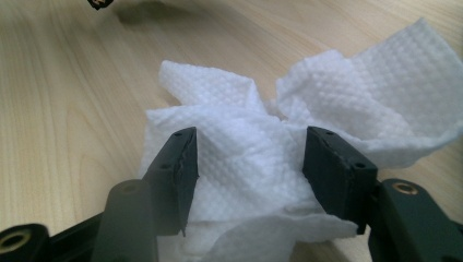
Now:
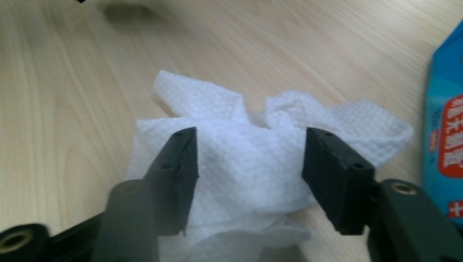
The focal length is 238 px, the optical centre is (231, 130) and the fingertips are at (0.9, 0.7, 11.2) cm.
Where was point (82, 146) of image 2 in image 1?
[95, 152]
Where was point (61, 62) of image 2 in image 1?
[70, 69]
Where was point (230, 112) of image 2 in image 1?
[243, 101]
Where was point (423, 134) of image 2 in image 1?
out of view
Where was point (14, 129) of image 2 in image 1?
[28, 139]
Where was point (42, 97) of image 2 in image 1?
[53, 106]
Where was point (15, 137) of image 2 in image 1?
[29, 147]
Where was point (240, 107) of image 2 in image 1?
[254, 94]
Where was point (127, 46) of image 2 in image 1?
[133, 45]
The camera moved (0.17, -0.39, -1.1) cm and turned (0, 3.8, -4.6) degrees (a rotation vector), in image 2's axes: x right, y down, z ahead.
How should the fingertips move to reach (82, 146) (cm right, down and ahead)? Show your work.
Match in image 1: (95, 152)
Lens distortion: small
Without the rotation = (95, 152) rotated by (0, -3.8, 4.6) degrees = (72, 141)
Parallax in x = 72 - 82 = -10 px
Pixels from centre = 72 - 231 = -159 px
Depth = (focal length * move right - pixels from centre * move ahead) / parallax = (238 * 0.17 - (-159) * (-1.1)) / (-10) = (40.46 - 174.9) / (-10) = -134.44 / (-10) = 13.4 cm
Right of the camera = (x - centre x) * depth / focal length = (82 - 231) * 13.4 / 238 = -8.4 cm
Down from the camera = (y - centre y) * depth / focal length = (146 - 130) * 13.4 / 238 = 0.9 cm
Offset = (right, down, depth) - fingertips = (-8.4, 0.9, 13.4) - (0.9, 0.7, 11.2) = (-9.3, 0.2, 2.2) cm
If I closed now, would that point be between the fingertips? no
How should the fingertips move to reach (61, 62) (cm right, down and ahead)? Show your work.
Match in image 1: (70, 69)
Lens distortion: small
Without the rotation = (70, 69) rotated by (0, -3.8, 4.6) degrees = (52, 52)
Parallax in y = 52 - 62 = -10 px
Pixels from centre = 52 - 130 = -78 px
Depth = (focal length * move down - pixels from centre * move ahead) / parallax = (238 * (-0.39) - (-78) * (-1.1)) / (-10) = (-92.82 - 85.8) / (-10) = -178.62 / (-10) = 17.9 cm
Right of the camera = (x - centre x) * depth / focal length = (61 - 231) * 17.9 / 238 = -12.8 cm
Down from the camera = (y - centre y) * depth / focal length = (62 - 130) * 17.9 / 238 = -5.1 cm
Offset = (right, down, depth) - fingertips = (-12.8, -5.1, 17.9) - (0.9, 0.7, 11.2) = (-13.7, -5.8, 6.7) cm
If I closed now, would that point be between the fingertips? no
